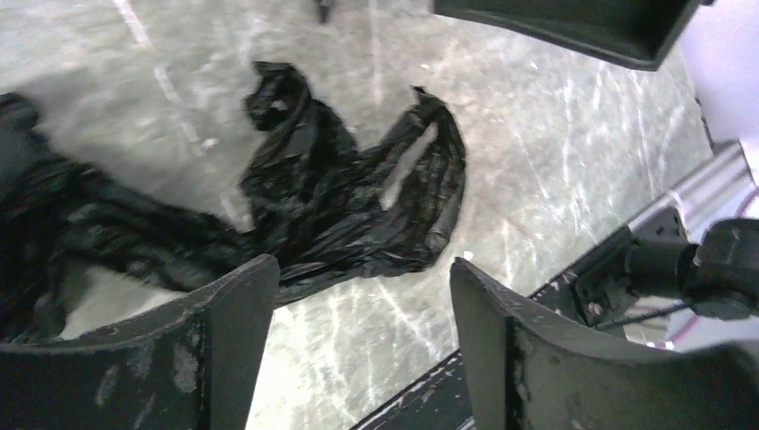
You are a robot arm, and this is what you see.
- fingertip distance (the trash bag seen at [74, 217]): 189 millimetres
